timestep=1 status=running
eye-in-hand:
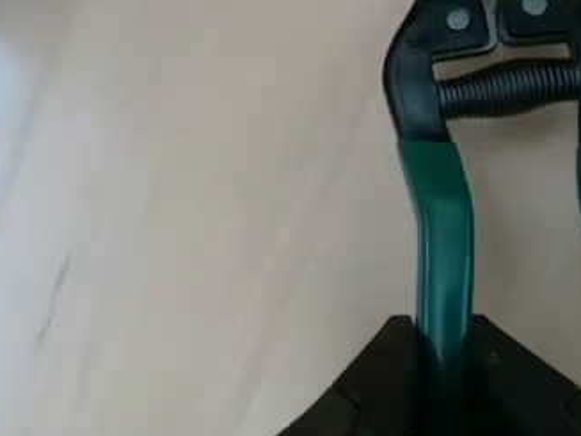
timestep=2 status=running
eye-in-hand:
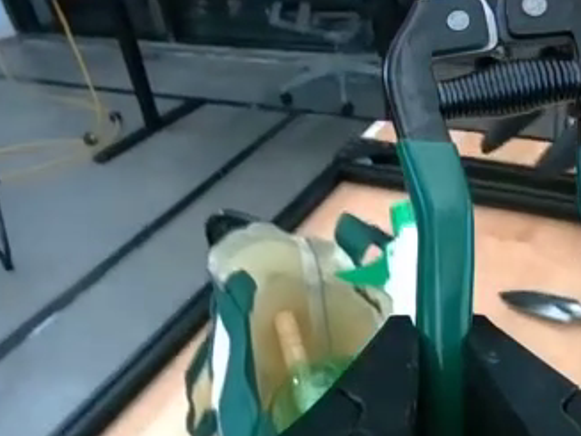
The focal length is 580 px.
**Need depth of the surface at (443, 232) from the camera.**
3.8 in

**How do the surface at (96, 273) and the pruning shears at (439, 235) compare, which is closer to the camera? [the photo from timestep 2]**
the pruning shears at (439, 235)

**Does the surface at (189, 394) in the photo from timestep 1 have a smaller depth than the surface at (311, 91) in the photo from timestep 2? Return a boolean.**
true

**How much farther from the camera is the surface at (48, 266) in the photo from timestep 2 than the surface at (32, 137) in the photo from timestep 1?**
80.4 in

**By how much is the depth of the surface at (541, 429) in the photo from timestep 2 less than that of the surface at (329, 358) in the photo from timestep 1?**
2.9 in

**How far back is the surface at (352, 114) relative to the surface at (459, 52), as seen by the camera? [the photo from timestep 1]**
1.2 in

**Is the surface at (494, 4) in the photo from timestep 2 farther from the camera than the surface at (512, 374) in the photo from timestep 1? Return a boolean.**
true

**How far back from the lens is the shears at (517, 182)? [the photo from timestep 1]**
4.6 in

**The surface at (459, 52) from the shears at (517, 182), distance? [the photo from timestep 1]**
1.2 in

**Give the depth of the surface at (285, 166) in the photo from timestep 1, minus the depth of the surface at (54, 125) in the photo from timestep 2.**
-126.8 in

